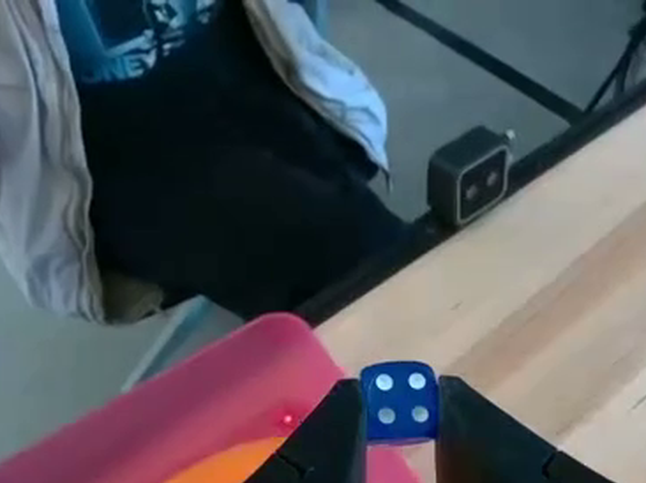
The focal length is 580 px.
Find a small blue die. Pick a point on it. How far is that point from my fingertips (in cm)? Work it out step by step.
Where the fingertips would meet: at (411, 412), depth: about 10.9 cm
Small blue die: at (399, 381), depth: about 10.6 cm
Ahead = object depth - fingertip depth = 10.6 - 10.9 = -0.3 cm
Right of the fingertips: about -0.2 cm
Down from the fingertips: about -0.6 cm
Total distance = sqrt(ahead^2 + right^2 + down^2) = sqrt((-0.3)^2 + (-0.2)^2 + (-0.6)^2) = 0.7 cm
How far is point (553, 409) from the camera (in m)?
0.309
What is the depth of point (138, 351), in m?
1.345
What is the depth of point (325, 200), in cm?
66.9
